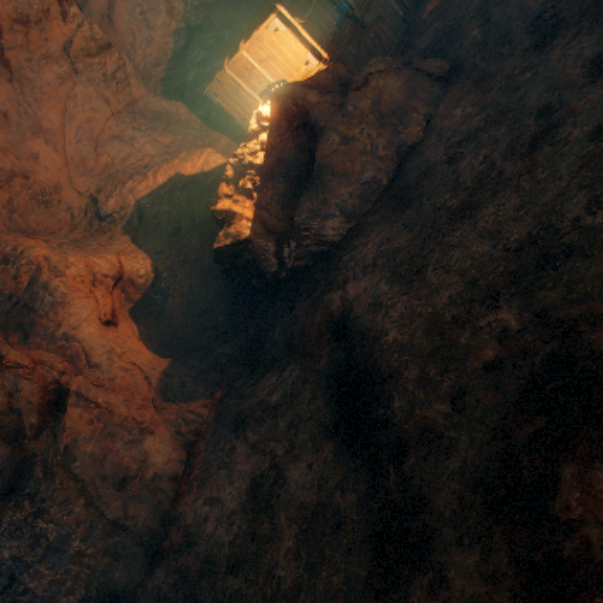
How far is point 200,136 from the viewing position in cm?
1001

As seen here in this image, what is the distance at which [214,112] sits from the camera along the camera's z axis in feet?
33.4

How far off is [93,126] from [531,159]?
702 centimetres

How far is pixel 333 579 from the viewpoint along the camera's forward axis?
10.7ft

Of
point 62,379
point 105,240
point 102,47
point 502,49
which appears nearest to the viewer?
point 62,379

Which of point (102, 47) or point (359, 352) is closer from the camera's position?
point (359, 352)

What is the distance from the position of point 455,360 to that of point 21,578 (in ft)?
15.5

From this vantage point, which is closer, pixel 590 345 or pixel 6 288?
pixel 590 345

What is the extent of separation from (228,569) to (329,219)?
3638mm

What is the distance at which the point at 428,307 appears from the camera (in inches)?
160

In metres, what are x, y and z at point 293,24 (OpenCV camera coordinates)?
(-0.12, -3.50, 7.33)

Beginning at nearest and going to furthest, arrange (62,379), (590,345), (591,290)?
(590,345) → (591,290) → (62,379)

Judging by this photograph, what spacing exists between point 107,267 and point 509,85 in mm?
4858

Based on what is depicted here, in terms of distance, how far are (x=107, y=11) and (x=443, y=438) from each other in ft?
29.2

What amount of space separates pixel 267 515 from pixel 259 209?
3.67 meters

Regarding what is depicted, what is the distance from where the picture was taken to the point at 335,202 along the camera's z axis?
6.04 metres

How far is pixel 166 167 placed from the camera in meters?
8.55

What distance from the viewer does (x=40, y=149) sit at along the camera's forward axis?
8.10 m

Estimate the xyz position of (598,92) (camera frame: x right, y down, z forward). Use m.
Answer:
(2.14, -1.50, 4.19)

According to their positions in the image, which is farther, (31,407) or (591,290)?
(31,407)

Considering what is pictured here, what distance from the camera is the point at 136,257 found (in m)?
7.60

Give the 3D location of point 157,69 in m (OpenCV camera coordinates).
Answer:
(-2.56, -4.05, 10.00)

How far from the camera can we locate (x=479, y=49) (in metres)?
6.26
